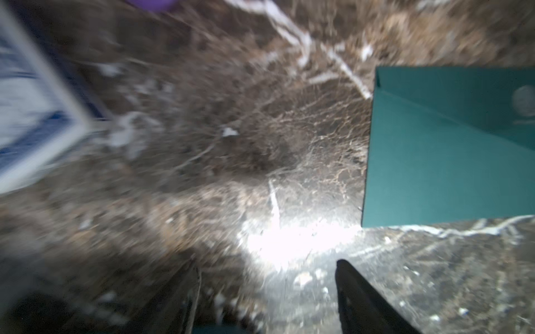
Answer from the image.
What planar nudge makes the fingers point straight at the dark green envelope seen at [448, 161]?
That's 0.14m to the right and 0.02m up.
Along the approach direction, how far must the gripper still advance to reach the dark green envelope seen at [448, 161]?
About 0.06m.
